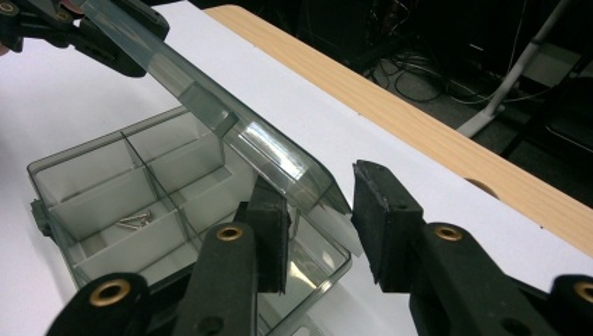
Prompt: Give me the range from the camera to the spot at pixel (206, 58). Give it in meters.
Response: About 0.408m.

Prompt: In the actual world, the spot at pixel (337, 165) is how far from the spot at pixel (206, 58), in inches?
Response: About 9.7in.

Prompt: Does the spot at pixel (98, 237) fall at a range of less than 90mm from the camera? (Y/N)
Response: N.

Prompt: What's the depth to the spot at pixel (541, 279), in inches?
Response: About 8.9in.

